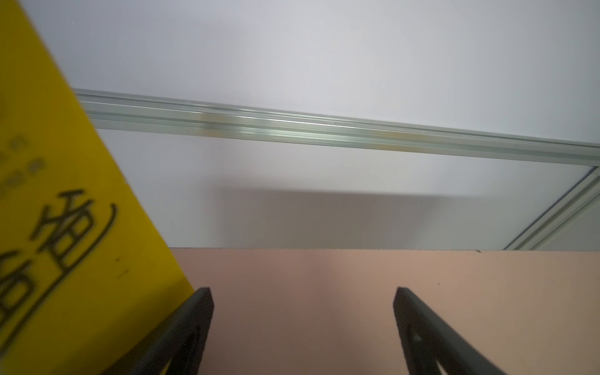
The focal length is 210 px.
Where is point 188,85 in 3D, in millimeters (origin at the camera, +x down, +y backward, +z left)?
(-106, -248, 134)

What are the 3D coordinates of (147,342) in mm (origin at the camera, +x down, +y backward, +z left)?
(46, -64, 47)

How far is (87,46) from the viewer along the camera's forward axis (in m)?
0.216

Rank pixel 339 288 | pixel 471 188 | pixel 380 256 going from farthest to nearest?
pixel 471 188
pixel 380 256
pixel 339 288

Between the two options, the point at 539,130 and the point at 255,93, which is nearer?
the point at 255,93

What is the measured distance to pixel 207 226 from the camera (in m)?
0.386

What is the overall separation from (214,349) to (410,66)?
325 mm

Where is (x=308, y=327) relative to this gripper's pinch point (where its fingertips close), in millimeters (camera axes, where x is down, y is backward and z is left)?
(24, -19, -4)

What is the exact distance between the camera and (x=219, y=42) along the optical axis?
0.228 metres

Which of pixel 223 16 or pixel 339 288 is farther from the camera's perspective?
pixel 223 16

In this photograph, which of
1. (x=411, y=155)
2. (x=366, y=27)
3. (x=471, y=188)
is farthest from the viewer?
(x=471, y=188)

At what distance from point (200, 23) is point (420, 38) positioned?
25.0 cm

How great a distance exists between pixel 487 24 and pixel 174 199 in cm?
48.7

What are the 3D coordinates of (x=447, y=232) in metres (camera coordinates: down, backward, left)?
(0.116, -0.503, -0.353)

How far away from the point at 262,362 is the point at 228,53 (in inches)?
10.30

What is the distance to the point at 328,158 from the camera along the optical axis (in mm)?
332

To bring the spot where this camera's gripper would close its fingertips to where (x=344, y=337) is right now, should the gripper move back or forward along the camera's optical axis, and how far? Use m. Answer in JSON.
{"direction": "forward", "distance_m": 0.018}

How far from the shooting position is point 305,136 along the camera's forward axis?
0.284 m

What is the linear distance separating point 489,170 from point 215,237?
0.541 meters

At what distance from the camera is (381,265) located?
150 millimetres

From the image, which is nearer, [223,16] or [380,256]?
[380,256]

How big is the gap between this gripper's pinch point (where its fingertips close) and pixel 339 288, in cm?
4.6

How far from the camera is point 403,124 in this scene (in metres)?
0.310

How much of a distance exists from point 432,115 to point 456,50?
80 millimetres

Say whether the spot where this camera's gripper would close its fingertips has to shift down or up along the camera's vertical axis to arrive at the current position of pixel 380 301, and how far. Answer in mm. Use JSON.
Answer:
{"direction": "down", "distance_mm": 20}

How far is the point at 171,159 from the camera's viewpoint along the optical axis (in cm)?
29.9

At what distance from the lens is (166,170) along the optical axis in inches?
12.15
